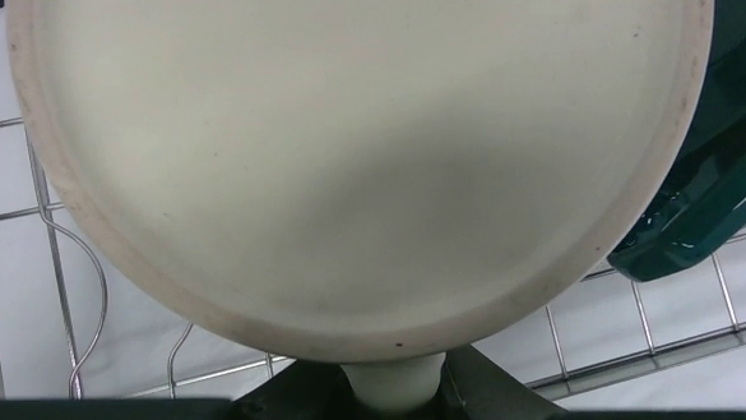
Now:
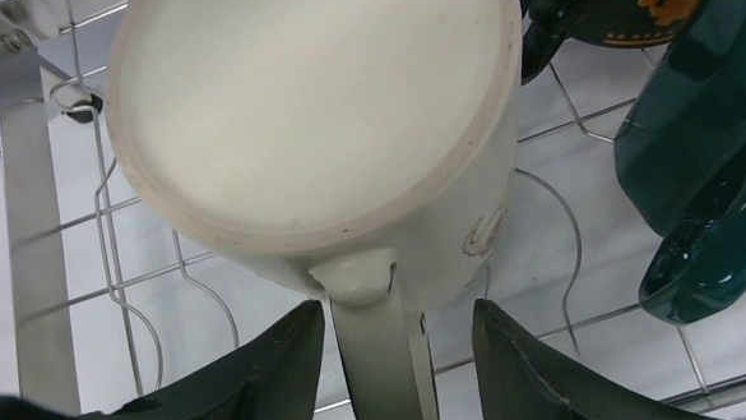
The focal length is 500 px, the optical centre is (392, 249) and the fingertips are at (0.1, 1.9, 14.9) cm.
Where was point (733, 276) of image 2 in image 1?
[696, 244]
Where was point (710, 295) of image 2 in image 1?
[679, 254]
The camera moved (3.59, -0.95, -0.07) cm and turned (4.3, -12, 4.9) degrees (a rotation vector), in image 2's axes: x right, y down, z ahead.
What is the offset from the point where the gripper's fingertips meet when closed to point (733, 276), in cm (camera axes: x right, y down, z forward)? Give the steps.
In image 1: (696, 244)
Lens distortion: small
Corrected for the turn = (696, 244) rotated by (-4.3, 12, -4.9) degrees = (863, 249)
Parallax in x = 863 - 733 = 130 px
Pixels from centre = 863 - 392 = 471 px
Depth = (focal length × move right - pixels from centre × move ahead) / parallax = (500 × 3.59 - 471 × (-0.07)) / 130 = (1795 - (-32.97)) / 130 = 1827.97 / 130 = 14.1 cm
Right of the camera ≈ 9.8 cm
Down from the camera ≈ 0.8 cm
From the fingertips = (right, down, depth) - fingertips = (9.8, 0.8, 14.1) - (0.1, 1.9, 14.9) = (9.7, -1.1, -0.8) cm
Is that point where the fingertips would close? no
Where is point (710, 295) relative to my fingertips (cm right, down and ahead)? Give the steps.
In image 1: (679, 254)
Lens distortion: small
Corrected for the turn = (679, 254) rotated by (-4.3, 12, -4.9) degrees = (842, 262)
Parallax in x = 842 - 710 = 132 px
Pixels from centre = 842 - 392 = 450 px
Depth = (focal length × move right - pixels from centre × move ahead) / parallax = (500 × 3.59 - 450 × (-0.07)) / 132 = (1795 - (-31.5)) / 132 = 1826.5 / 132 = 13.8 cm
Right of the camera ≈ 8.9 cm
Down from the camera ≈ 1.3 cm
From the fingertips = (right, down, depth) - fingertips = (8.9, 1.3, 13.8) - (0.1, 1.9, 14.9) = (8.8, -0.6, -1.1) cm
Is that point where the fingertips would close? no
